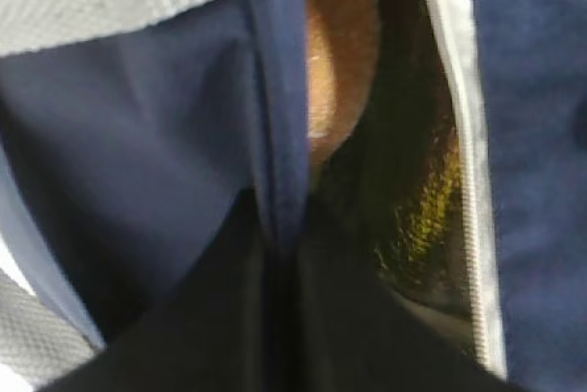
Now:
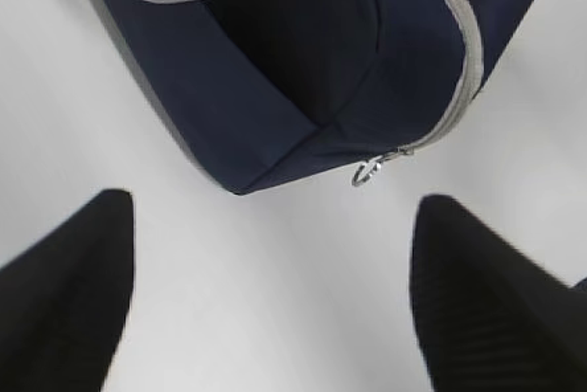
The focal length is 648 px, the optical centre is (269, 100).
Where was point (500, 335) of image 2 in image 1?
on the gripper
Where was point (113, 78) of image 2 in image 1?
out of view
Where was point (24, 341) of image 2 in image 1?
on the gripper
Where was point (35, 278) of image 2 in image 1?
on the gripper
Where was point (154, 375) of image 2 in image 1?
out of view
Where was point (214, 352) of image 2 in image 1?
out of view
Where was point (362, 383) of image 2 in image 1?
out of view
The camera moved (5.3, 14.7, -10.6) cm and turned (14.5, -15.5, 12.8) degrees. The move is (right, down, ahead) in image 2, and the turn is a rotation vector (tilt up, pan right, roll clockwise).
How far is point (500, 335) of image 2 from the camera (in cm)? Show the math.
In image 1: it moves with the camera, so can't triangulate
Depth by eye ≈ 8.4 cm
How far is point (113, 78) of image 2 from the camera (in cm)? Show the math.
In image 1: out of view, so can't triangulate
Depth by eye ≈ 37.7 cm
